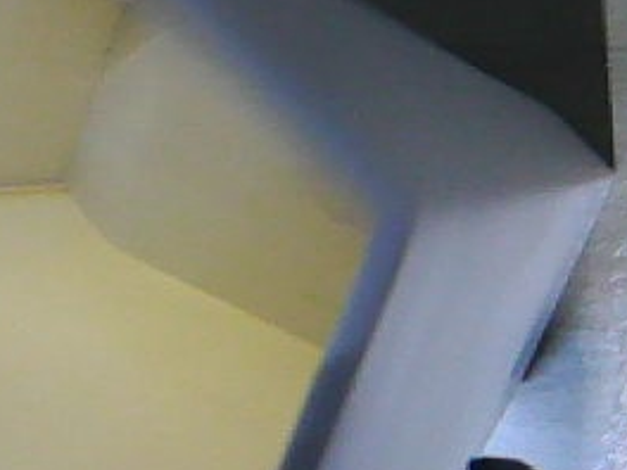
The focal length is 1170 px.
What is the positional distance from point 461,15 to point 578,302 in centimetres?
15.3

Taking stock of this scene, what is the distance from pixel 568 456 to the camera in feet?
1.952

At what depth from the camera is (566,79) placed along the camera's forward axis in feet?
1.910

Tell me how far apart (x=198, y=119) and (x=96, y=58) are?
0.237ft

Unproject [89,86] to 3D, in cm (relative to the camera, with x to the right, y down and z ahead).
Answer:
(-12.2, -8.1, 63.4)

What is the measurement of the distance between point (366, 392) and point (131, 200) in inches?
19.49

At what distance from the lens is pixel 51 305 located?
487mm

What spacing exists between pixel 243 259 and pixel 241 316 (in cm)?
2.9

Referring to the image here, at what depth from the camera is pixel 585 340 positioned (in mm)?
592

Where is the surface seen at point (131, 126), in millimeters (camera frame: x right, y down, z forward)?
(-97, -59, 629)

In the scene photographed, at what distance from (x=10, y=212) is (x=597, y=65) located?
0.287m

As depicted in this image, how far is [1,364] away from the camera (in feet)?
1.354

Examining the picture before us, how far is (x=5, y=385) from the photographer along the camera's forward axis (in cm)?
39.8

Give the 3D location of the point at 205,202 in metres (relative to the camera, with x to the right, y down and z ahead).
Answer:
(-0.054, -0.017, 0.595)

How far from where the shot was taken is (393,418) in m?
0.166

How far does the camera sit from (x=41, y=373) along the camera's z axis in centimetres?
42.0

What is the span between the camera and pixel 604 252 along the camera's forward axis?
587mm
